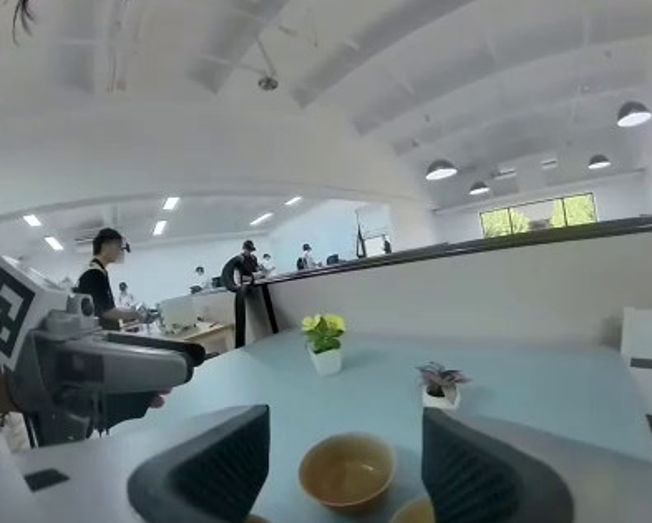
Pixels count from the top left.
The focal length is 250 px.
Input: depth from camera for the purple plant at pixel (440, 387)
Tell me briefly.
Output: Around 0.34 metres.
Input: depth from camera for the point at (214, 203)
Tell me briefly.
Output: Around 5.12 metres.
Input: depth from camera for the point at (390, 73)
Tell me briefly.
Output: Around 3.21 metres.
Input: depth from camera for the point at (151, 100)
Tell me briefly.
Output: Around 2.51 metres.
